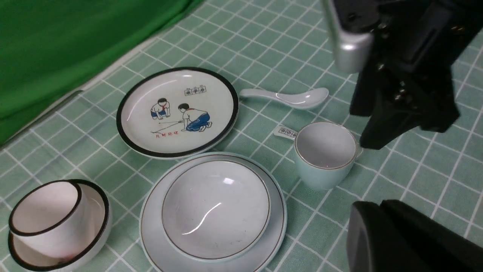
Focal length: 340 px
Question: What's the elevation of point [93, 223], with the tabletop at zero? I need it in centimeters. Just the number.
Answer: 4.7

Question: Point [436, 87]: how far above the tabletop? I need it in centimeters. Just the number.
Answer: 21.8

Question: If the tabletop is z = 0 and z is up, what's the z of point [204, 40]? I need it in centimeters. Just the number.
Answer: 0.0

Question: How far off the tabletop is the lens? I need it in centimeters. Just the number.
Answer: 40.6

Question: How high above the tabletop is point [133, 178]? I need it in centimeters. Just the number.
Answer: 0.0

